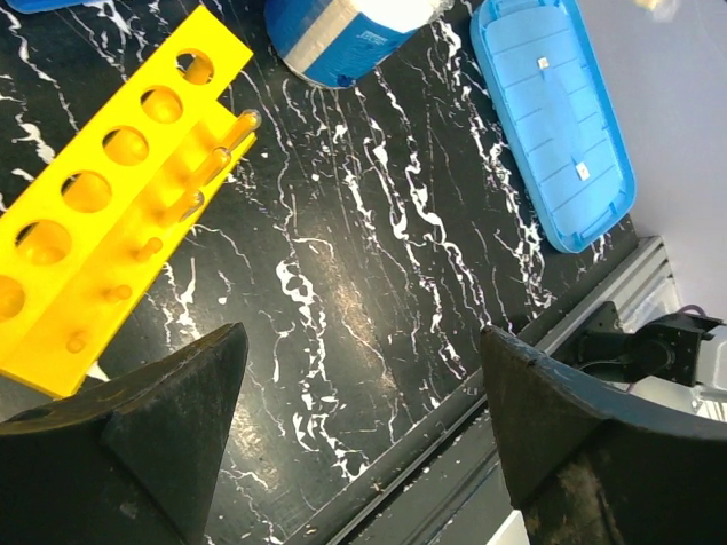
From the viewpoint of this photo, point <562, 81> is 0.615 m away.
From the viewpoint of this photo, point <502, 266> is 0.527 m away.
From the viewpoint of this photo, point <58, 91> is 0.298 m away.
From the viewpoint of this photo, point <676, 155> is 0.685 m away.
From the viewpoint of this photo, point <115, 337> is 0.303 m away.
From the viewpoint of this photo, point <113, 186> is 0.230 m away.
